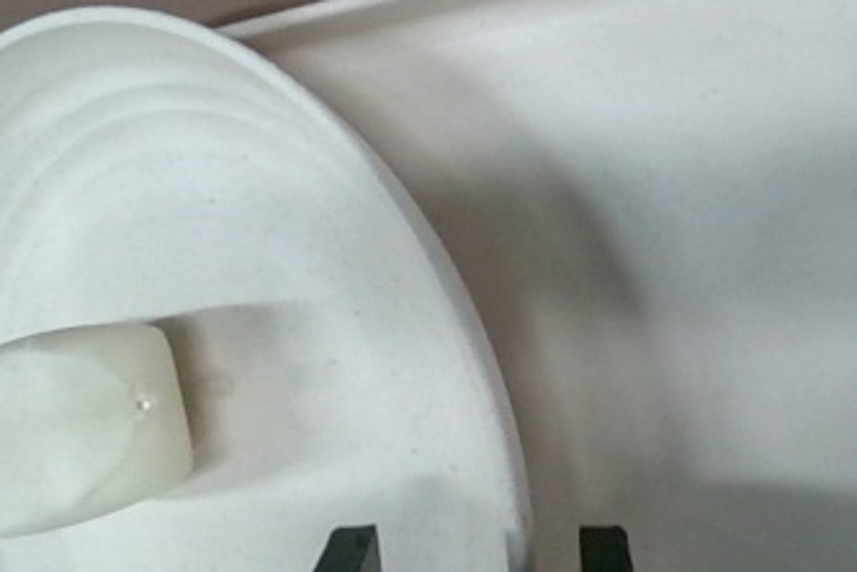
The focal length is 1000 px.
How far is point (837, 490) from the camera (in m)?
0.158
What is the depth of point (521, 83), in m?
0.180
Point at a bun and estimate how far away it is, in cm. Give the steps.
Location: (32, 431)
Opposite edges: (6, 342), (49, 528)
Size in pixels = sqrt((49 - 6)**2 + (528 - 342)**2) = 191 px
Real size ~ 3.5 cm
Distance from the camera = focal length * real size / size in pixels = 1000 * 3.5 / 191 = 18.3 cm
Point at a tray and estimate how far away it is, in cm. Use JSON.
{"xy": [793, 240], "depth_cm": 15.9}
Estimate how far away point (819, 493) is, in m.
0.160
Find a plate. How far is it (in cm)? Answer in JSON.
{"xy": [101, 191], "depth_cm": 22.8}
